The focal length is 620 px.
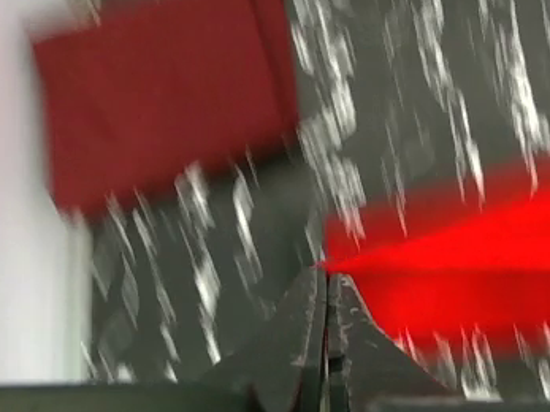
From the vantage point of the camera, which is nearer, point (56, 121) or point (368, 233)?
point (368, 233)

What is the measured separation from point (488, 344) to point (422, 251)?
3.32 inches

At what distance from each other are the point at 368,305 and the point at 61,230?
0.301 m

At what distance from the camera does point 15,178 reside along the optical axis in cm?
56.5

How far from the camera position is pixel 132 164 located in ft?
1.831

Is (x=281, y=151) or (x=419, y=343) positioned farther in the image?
(x=281, y=151)

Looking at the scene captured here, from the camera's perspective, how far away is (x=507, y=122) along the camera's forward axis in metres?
0.499

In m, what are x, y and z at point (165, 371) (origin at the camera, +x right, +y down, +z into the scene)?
(-0.088, 0.135, 0.513)

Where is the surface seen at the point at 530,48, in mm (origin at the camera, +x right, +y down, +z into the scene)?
(221, -137, 516)

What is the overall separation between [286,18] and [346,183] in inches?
7.23

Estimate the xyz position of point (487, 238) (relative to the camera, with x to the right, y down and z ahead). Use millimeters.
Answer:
(160, 24, 451)

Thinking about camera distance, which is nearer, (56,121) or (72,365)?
(72,365)

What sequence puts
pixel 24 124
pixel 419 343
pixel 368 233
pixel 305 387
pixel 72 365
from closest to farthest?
1. pixel 305 387
2. pixel 419 343
3. pixel 368 233
4. pixel 72 365
5. pixel 24 124

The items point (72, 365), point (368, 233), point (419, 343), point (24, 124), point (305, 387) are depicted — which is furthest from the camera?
point (24, 124)

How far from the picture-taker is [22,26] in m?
0.618

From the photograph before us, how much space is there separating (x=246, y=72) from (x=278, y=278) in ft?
0.597

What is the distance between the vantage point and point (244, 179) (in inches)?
21.74

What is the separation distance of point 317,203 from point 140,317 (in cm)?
17.9

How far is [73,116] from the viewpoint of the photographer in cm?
60.0

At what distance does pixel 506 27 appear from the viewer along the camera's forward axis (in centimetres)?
52.9

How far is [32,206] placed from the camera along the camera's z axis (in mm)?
581

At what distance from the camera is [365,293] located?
1.556ft

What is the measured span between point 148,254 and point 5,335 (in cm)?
12.8
